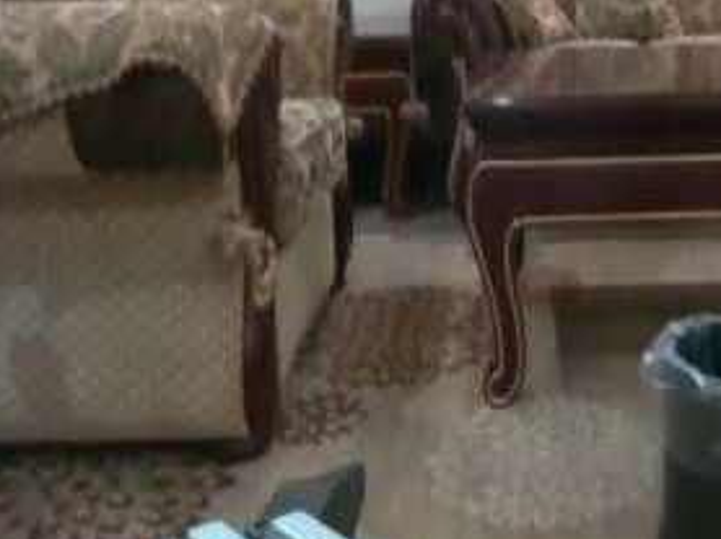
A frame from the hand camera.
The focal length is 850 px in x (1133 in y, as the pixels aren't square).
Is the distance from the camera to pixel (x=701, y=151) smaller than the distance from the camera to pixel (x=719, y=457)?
no

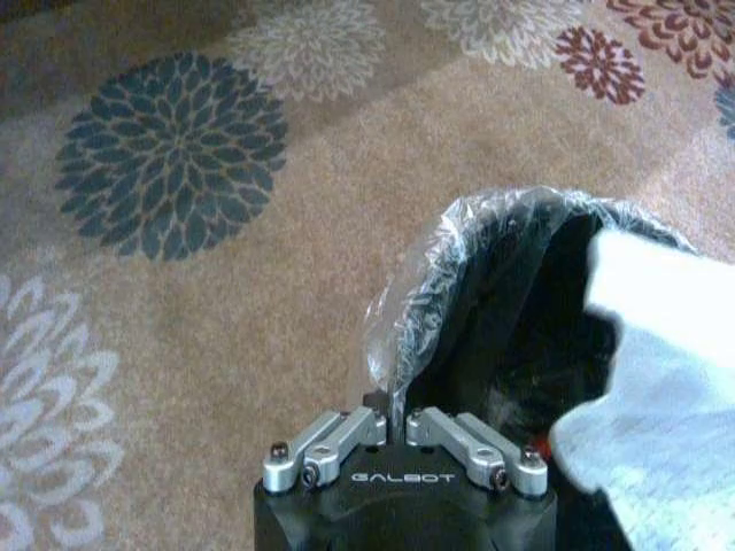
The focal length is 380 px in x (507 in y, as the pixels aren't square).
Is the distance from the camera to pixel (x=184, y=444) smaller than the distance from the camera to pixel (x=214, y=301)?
yes

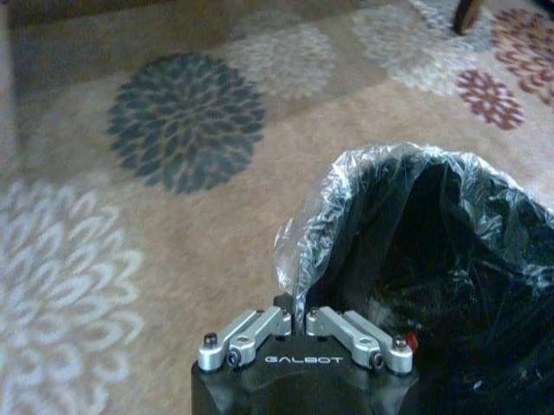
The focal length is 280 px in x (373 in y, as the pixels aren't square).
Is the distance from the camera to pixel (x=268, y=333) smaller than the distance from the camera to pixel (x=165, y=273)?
yes

